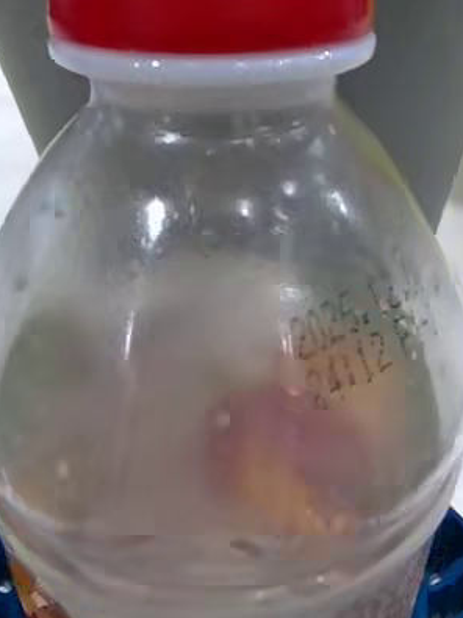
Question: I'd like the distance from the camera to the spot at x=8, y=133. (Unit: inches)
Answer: 16.7 in

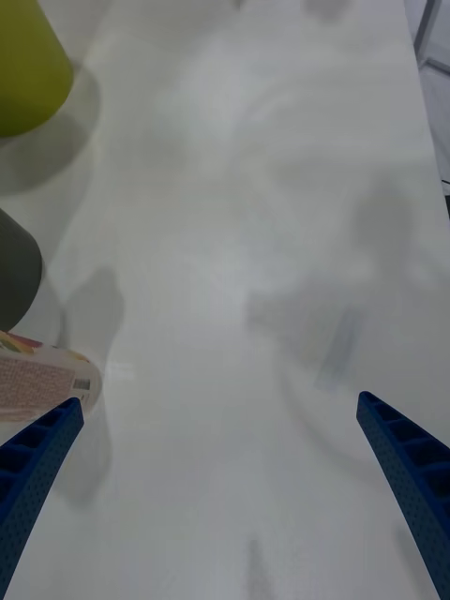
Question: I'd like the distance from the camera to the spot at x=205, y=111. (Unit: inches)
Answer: 17.2 in

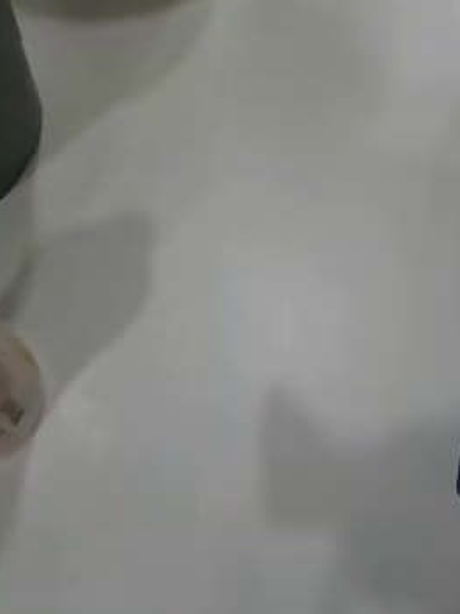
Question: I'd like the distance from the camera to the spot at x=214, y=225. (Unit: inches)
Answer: 15.0 in

